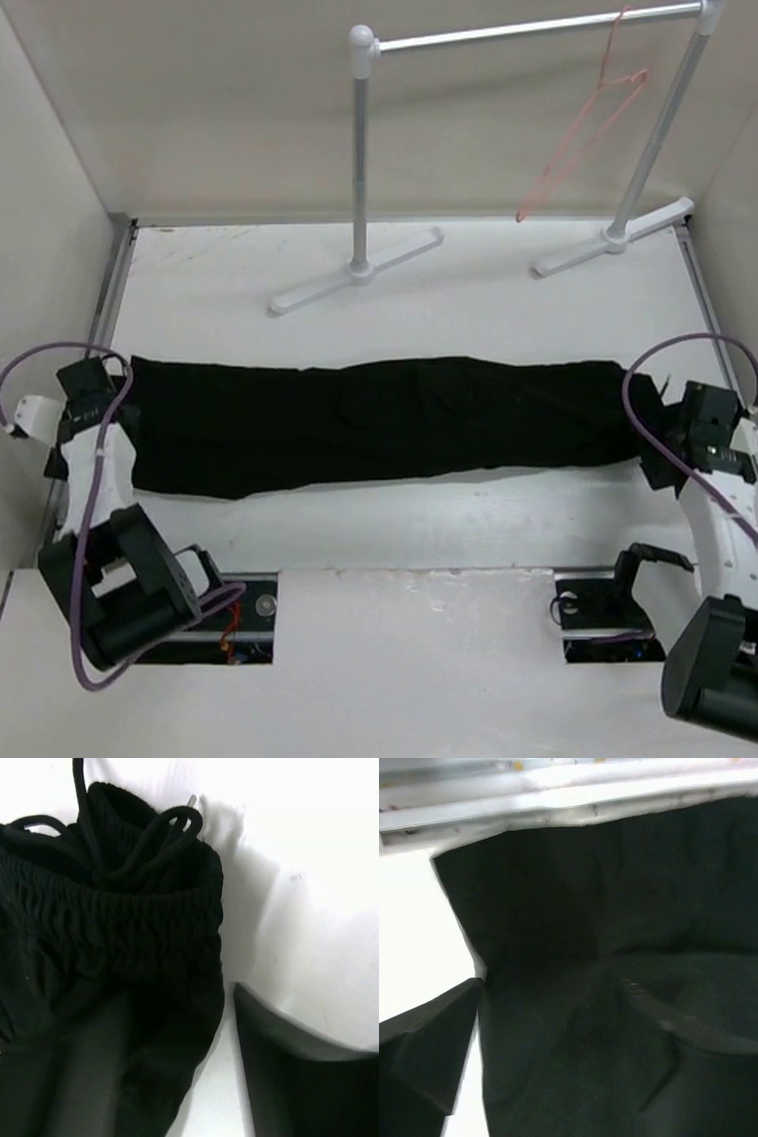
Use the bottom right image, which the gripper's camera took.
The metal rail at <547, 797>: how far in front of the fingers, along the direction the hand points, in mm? ~118 millimeters.
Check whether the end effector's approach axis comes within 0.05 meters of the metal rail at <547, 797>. Yes.
